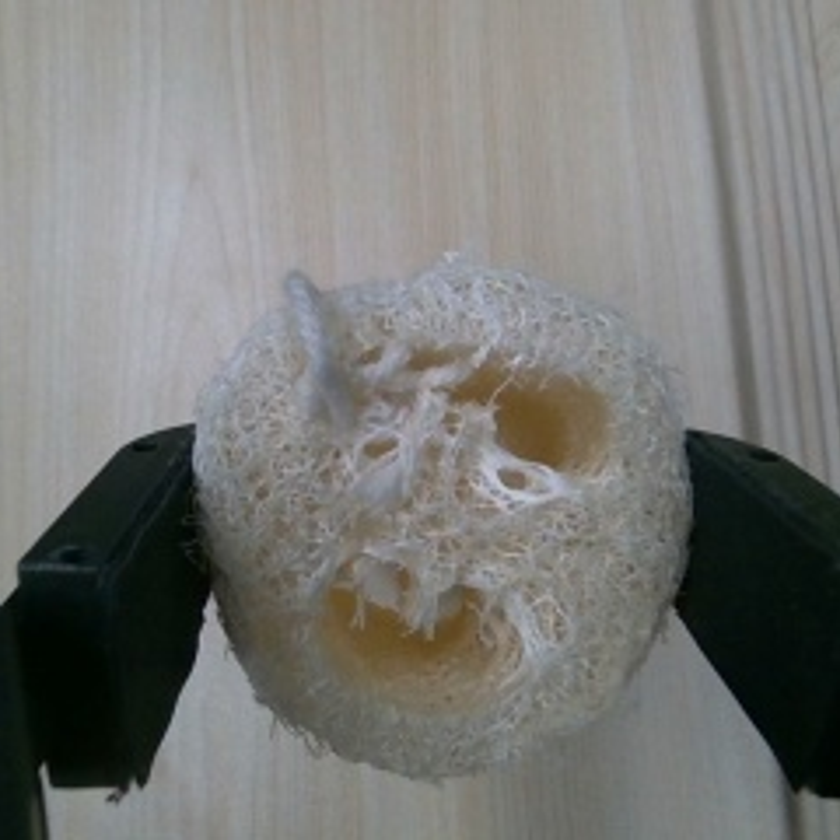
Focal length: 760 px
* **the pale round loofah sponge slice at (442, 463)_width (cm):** 4.9
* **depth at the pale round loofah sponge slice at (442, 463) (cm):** 7.3
